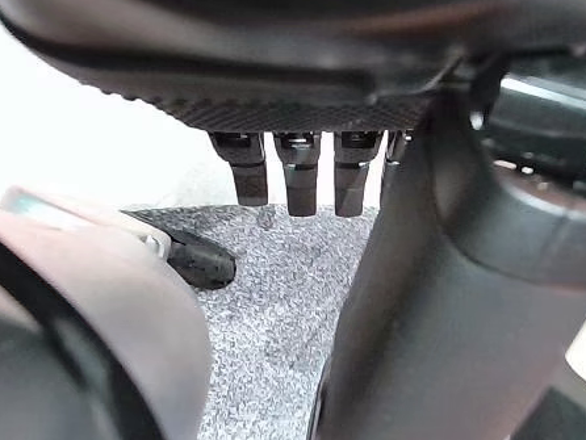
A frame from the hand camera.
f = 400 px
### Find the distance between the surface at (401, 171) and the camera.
~0.064 meters

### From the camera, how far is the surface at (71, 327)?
~0.102 meters

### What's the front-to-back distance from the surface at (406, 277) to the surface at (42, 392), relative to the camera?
~0.027 meters

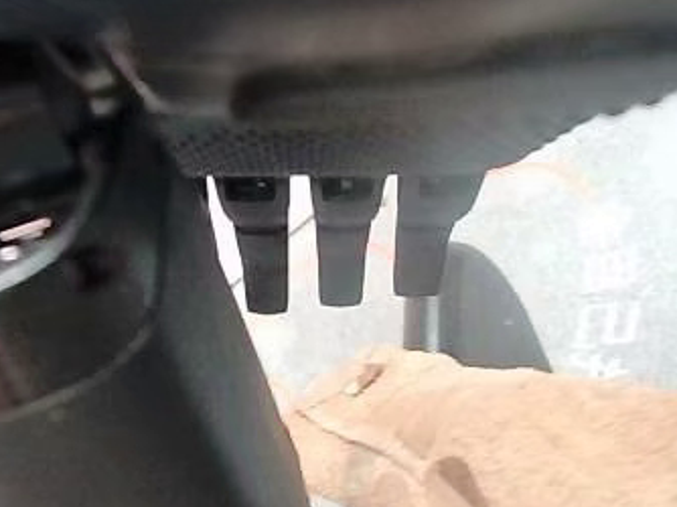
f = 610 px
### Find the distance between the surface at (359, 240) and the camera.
~0.131 meters

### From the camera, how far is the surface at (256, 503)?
~0.074 meters

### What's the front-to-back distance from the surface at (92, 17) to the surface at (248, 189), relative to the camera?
~0.055 meters

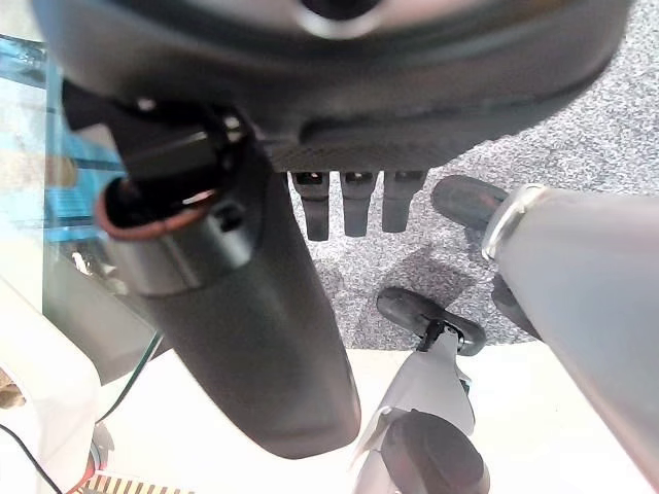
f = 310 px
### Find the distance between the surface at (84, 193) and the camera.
~0.382 meters

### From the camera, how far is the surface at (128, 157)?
~0.053 meters

